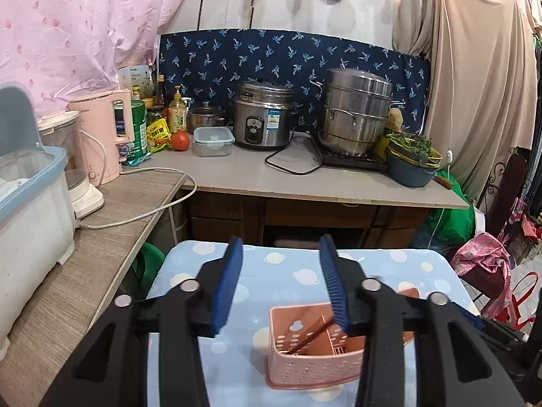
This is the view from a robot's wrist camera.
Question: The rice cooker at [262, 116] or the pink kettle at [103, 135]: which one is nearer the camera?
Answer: The pink kettle

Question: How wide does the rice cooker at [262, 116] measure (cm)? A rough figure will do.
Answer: Approximately 24 centimeters

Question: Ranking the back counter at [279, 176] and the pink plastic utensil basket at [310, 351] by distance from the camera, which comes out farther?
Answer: The back counter

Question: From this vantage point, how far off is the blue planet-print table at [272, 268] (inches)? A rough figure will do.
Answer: Approximately 18 inches

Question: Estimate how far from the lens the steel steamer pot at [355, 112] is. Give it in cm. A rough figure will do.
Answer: Approximately 77 centimeters

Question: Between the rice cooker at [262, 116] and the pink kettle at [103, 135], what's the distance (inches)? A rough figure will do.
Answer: Approximately 22 inches

